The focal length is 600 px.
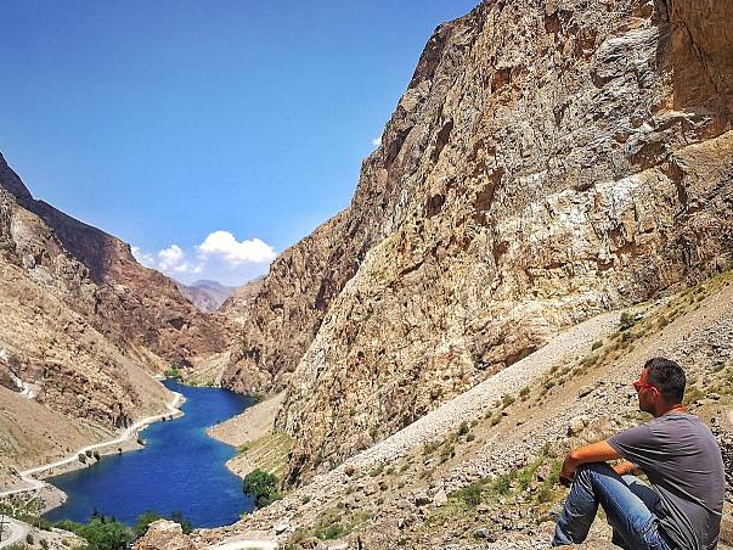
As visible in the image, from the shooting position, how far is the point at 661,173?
27.0m

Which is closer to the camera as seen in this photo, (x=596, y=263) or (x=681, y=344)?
(x=681, y=344)

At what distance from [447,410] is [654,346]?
923 cm

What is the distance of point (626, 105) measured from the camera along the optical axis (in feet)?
95.4

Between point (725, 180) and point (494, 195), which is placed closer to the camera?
point (725, 180)

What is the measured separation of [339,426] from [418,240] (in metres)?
12.8

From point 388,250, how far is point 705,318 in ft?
89.7

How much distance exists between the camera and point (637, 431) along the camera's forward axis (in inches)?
171

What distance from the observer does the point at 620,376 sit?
59.5ft

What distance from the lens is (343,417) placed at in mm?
36534

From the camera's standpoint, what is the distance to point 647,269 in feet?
84.4

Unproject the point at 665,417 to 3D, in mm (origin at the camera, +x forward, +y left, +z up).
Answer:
(4322, -2140, -1025)

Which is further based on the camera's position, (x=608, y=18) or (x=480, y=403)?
(x=608, y=18)

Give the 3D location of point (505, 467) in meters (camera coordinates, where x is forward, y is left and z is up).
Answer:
(15.95, -3.69, -5.15)

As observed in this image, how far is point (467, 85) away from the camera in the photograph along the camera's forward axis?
137 ft

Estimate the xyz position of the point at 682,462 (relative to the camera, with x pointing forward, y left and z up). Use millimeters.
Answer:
(4213, -2206, -1314)

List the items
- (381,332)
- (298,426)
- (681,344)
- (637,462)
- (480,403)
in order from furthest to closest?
1. (298,426)
2. (381,332)
3. (480,403)
4. (681,344)
5. (637,462)

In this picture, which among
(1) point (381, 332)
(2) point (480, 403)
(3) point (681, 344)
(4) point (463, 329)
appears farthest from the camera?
(1) point (381, 332)

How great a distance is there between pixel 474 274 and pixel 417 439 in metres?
11.1

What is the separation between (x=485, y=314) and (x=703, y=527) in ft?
84.7

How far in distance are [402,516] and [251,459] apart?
42170 millimetres

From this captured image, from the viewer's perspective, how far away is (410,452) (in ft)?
76.9

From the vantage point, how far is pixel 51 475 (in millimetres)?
52146
